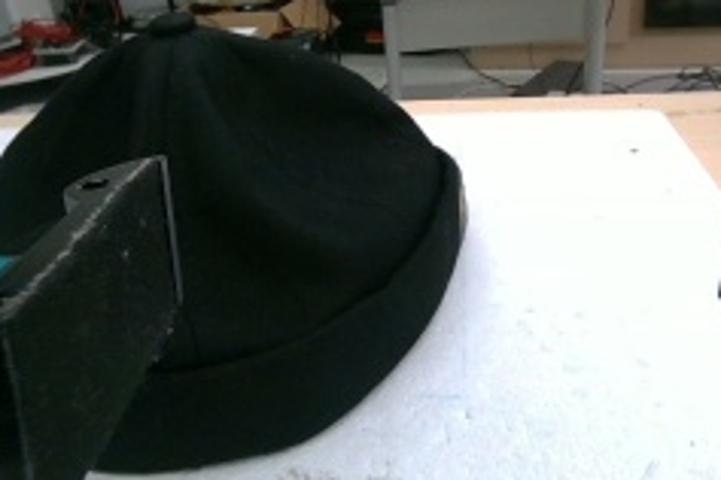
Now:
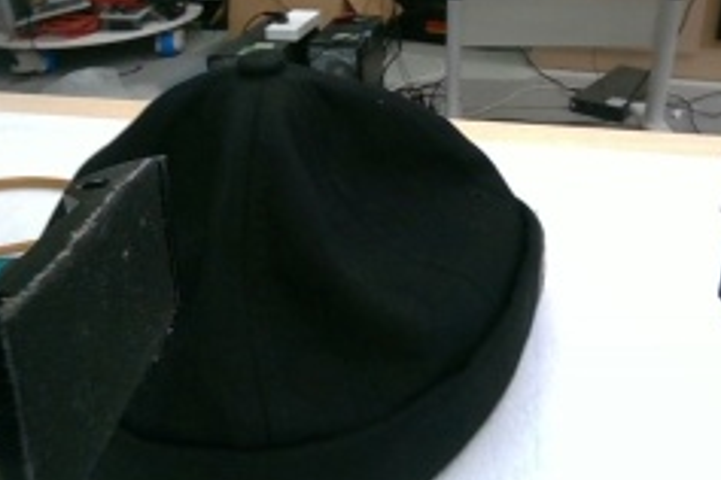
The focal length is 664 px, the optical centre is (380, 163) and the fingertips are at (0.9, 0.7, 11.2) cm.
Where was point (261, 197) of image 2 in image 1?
[178, 140]
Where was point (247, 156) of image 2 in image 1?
[161, 105]
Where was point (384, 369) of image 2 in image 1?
[309, 290]
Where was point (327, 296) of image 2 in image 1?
[248, 227]
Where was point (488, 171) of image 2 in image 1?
[405, 122]
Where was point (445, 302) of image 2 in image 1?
[366, 230]
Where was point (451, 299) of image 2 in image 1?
[372, 227]
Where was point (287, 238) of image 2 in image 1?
[205, 176]
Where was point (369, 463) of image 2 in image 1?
[298, 376]
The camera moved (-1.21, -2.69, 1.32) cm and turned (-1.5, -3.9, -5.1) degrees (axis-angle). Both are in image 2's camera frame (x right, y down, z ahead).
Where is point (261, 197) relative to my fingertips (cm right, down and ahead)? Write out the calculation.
Same point in image 1: (178, 140)
Lens distortion: small
With the camera's turn undone = (178, 140) rotated by (1.5, 3.9, 5.1) degrees = (230, 108)
Parallax in y = 108 − 197 = -89 px
Pixels from centre = 108 − 163 = -55 px
Depth = (focal length × move down − pixels from centre × move ahead) / parallax = (664 × (-2.69) − (-55) × 1.32) / (-89) = (-1786.16 − (-72.6)) / (-89) = -1713.56 / (-89) = 19.3 cm
Right of the camera = (x − centre x) × depth / focal length = (261 − 380) × 19.3 / 664 = -3.5 cm
Down from the camera = (y − centre y) × depth / focal length = (197 − 163) × 19.3 / 664 = 1.0 cm
From the fingertips = (right, down, depth) − fingertips = (-3.5, 1.0, 19.3) − (0.9, 0.7, 11.2) = (-4.4, 0.3, 8.1) cm
Would the fingertips close on that exact spot? no
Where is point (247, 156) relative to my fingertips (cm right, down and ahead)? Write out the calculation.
Same point in image 1: (161, 105)
Lens distortion: small
With the camera's turn undone = (161, 105) rotated by (1.5, 3.9, 5.1) degrees = (216, 72)
Parallax in y = 72 − 156 = -84 px
Pixels from centre = 72 − 163 = -91 px
Depth = (focal length × move down − pixels from centre × move ahead) / parallax = (664 × (-2.69) − (-91) × 1.32) / (-84) = (-1786.16 − (-120.12)) / (-84) = -1666.04 / (-84) = 19.8 cm
Right of the camera = (x − centre x) × depth / focal length = (247 − 380) × 19.8 / 664 = -4.0 cm
Down from the camera = (y − centre y) × depth / focal length = (156 − 163) × 19.8 / 664 = -0.2 cm
From the fingertips = (right, down, depth) − fingertips = (-4.0, -0.2, 19.8) − (0.9, 0.7, 11.2) = (-4.9, -0.9, 8.6) cm
Would the fingertips close on that exact spot? no
